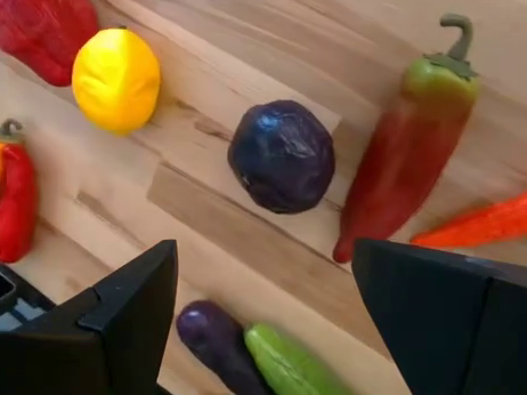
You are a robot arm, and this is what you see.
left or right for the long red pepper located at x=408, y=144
right
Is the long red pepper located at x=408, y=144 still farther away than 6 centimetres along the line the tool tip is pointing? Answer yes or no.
yes
